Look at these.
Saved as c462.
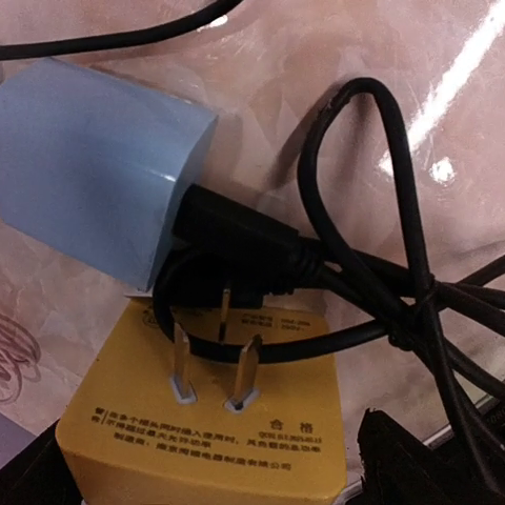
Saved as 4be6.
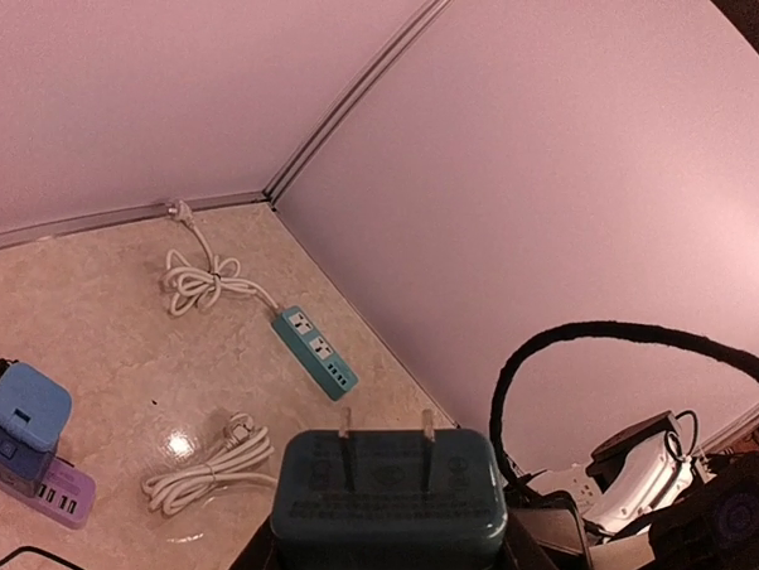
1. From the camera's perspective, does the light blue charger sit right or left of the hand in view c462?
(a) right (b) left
b
